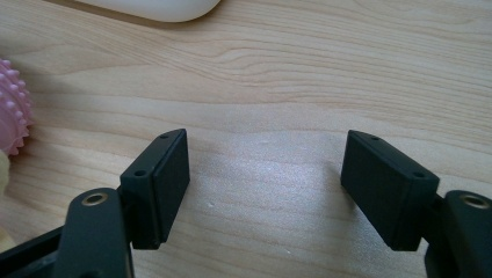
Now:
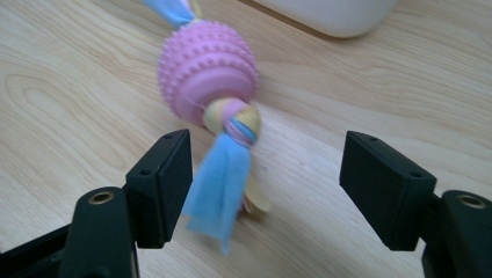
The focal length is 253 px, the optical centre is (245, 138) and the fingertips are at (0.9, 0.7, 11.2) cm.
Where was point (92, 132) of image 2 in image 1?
out of view
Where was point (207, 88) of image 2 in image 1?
out of view
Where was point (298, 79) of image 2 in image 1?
[128, 84]
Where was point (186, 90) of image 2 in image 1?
out of view
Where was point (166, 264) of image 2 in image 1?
out of view
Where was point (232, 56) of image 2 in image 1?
out of view
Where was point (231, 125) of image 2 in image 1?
out of view
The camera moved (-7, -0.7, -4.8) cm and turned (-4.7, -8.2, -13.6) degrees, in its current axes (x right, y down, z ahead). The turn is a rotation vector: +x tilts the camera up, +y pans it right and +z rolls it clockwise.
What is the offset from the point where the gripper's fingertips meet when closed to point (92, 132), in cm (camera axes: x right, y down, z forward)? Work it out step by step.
Match in image 1: out of view, so can't triangulate
Estimated depth ≈ 16.7 cm
Right of the camera = (x - centre x) * depth / focal length = (92 - 245) * 16.7 / 253 = -10.1 cm
Down from the camera = (y - centre y) * depth / focal length = (132 - 138) * 16.7 / 253 = -0.4 cm
From the fingertips = (right, down, depth) - fingertips = (-10.1, -0.4, 16.7) - (0.9, 0.7, 11.2) = (-11.0, -1.1, 5.5) cm
Would closing now pinch that exact spot? no
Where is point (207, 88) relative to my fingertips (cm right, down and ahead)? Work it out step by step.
Match in image 1: out of view, so can't triangulate
Estimated depth ≈ 12.9 cm
Right of the camera = (x - centre x) * depth / focal length = (207 - 245) * 12.9 / 253 = -1.9 cm
Down from the camera = (y - centre y) * depth / focal length = (88 - 138) * 12.9 / 253 = -2.5 cm
From the fingertips = (right, down, depth) - fingertips = (-1.9, -2.5, 12.9) - (0.9, 0.7, 11.2) = (-2.8, -3.2, 1.7) cm
Would closing now pinch that exact spot? no
